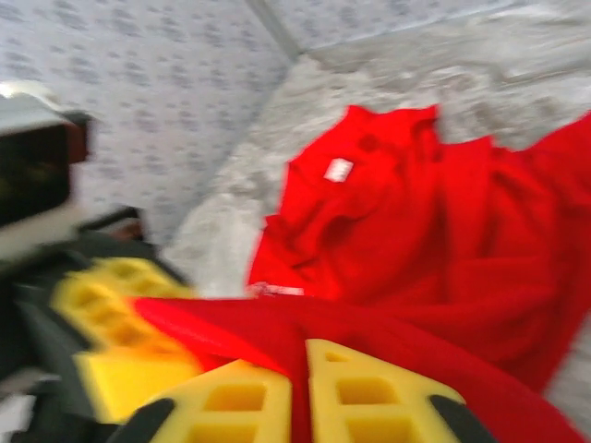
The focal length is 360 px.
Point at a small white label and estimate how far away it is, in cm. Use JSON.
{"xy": [339, 168], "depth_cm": 50.5}
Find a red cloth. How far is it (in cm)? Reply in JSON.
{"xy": [463, 240], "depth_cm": 29.2}
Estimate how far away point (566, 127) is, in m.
0.332
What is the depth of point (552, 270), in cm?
25.8
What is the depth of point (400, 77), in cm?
54.9
